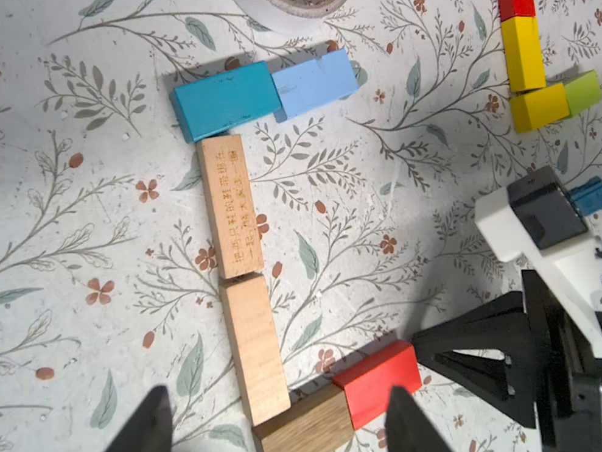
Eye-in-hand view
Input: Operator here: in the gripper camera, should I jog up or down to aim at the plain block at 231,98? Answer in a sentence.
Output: For the fingers to point right at the plain block at 231,98, the wrist-cam view says move up.
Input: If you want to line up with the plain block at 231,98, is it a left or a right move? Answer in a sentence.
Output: In the photo, the plain block at 231,98 is found to the left of the gripper.
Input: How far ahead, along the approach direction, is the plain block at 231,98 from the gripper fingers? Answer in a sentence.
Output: The fingertips would draw even with the plain block at 231,98 after a forward move of 6.5 inches.
